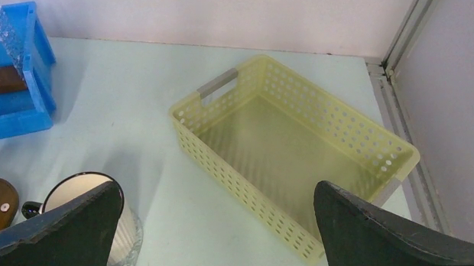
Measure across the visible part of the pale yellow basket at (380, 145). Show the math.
Actual span ≈ 21.4 cm
Edge pixels: (237, 199), (332, 95)
Span in pixels = √((332 - 237)² + (199 - 95)²) = 141 px
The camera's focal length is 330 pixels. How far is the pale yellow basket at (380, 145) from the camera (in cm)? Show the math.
Distance from the camera = focal length · actual span / span in pixels = 330 · 21.4 / 141 = 50.1 cm
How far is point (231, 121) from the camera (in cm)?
56.8
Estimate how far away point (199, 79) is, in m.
0.637
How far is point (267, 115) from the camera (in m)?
0.578
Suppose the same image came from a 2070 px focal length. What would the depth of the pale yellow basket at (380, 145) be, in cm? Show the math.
Distance from the camera = focal length · actual span / span in pixels = 2070 · 21.4 / 141 = 314.2 cm
